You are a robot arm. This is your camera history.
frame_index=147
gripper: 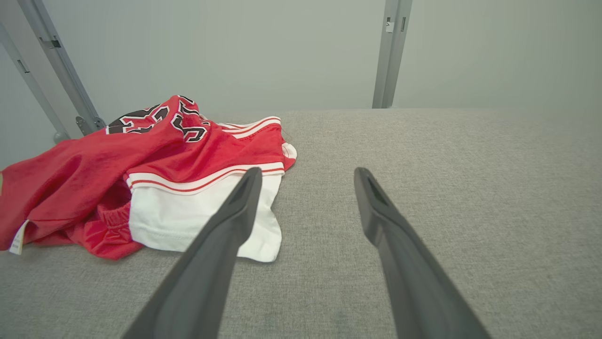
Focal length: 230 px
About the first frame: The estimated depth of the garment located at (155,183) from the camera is twenty-one centimetres.
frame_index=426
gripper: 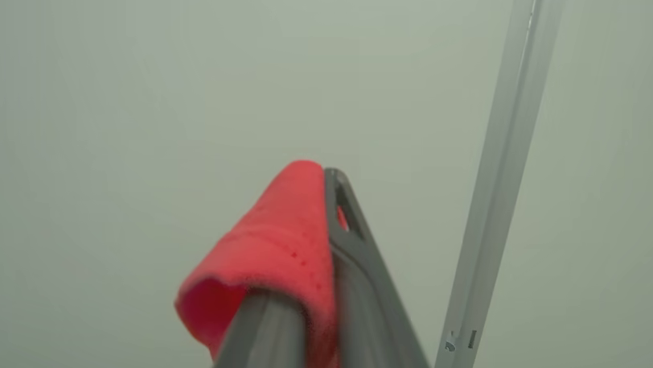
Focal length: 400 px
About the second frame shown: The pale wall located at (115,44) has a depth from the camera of fifty-three centimetres.
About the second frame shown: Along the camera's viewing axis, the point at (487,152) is sixty-one centimetres out.
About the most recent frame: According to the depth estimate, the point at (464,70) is fifty-seven centimetres from the camera.
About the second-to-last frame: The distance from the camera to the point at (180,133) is twenty-six centimetres.
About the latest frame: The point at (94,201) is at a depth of fifty-nine centimetres.
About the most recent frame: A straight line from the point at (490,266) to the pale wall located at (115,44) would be sixty-seven centimetres long.
